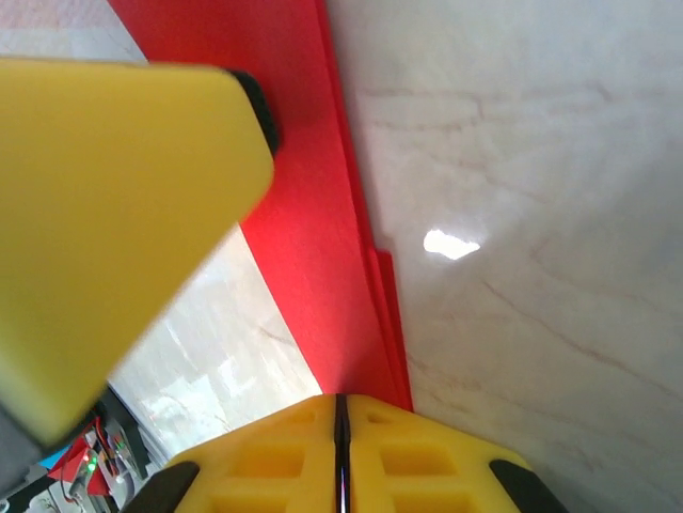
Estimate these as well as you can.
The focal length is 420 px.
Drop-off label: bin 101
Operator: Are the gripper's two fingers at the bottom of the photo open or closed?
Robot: Closed, or very nearly so
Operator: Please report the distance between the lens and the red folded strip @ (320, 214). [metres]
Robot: 0.073
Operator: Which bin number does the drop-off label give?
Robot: Bin 101
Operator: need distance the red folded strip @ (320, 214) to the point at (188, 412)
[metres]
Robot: 0.161
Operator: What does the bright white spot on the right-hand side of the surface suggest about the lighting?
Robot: It looks like a reflection of a light source on the shiny surface.
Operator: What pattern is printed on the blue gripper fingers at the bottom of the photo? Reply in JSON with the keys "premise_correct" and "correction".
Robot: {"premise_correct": false, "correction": "The gripper fingers at the bottom are yellow, not blue."}
